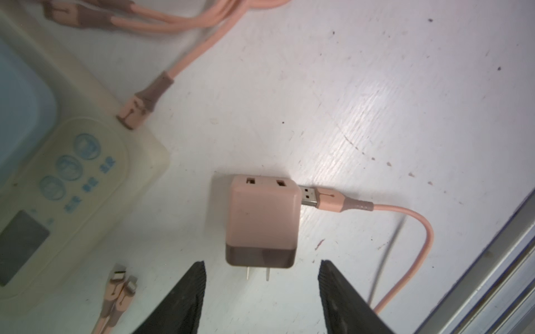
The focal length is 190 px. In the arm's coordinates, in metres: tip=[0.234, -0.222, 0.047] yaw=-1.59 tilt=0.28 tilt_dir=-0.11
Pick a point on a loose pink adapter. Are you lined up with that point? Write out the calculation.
Loose pink adapter: at (261, 225)
Spot straight below the gripper: (264, 257)
Offset right in the picture: about 0.000 m
Offset up in the picture: about 0.019 m
Picture right, in the arm's axes = (cos(yaw), sin(yaw)) = (cos(-1.59), sin(-1.59)) = (-0.019, -1.000)
Picture up, in the arm's axes = (-sin(yaw), cos(yaw)) = (1.000, -0.019)
Move = offset right * picture right + offset up * picture up = 0.000 * (-0.019, -1.000) + 0.019 * (1.000, -0.019) = (0.019, 0.000) m
Goal = tip + move = (0.234, -0.222) + (0.019, 0.000) = (0.253, -0.222) m
Distance to move = sqrt(0.019^2 + 0.000^2) = 0.019 m
Lined up (within 0.02 m)? 0.019 < 0.02, so yes
